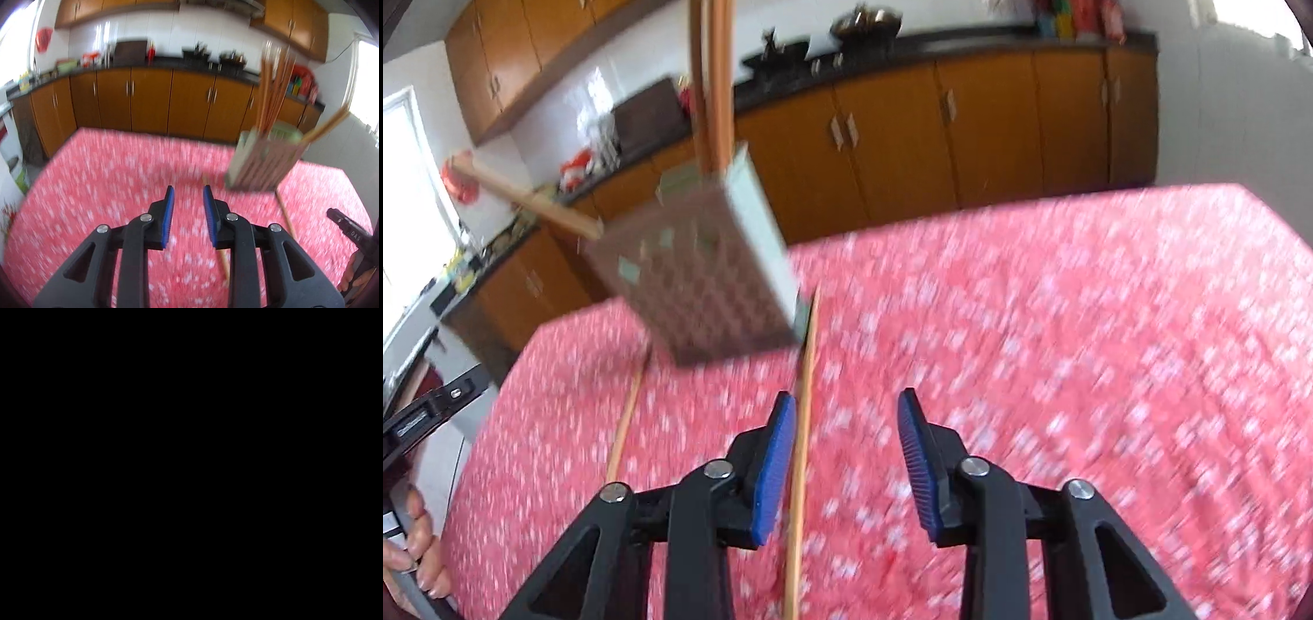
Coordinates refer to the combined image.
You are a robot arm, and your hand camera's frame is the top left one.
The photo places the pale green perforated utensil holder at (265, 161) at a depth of 23.5 cm.
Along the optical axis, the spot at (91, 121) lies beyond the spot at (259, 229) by 129.7 cm.
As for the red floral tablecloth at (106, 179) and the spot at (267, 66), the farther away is the red floral tablecloth at (106, 179).
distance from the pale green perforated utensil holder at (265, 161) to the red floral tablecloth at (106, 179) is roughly 30.7 cm
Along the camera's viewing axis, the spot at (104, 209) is 20.9 cm out.
